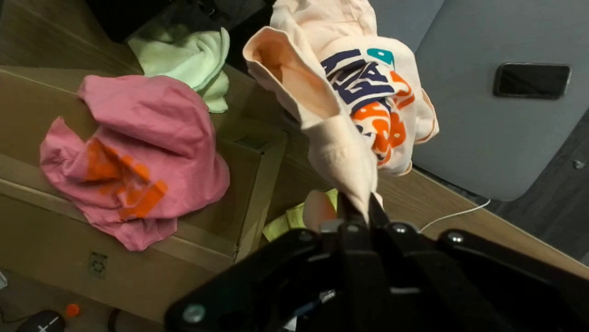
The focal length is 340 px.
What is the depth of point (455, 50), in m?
0.80
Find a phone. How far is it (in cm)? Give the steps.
Pixel: (532, 80)
Edges: (494, 80), (568, 82)
Span in the image = sqrt((568 - 494)^2 + (82 - 80)^2) = 74 px
Physical span ≈ 16.3 cm
Depth = focal length * physical span / span in the image = 340 * 16.3 / 74 = 74.9 cm
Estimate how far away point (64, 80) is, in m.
0.57
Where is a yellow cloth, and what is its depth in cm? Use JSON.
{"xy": [289, 221], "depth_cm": 78.6}
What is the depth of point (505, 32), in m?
0.78
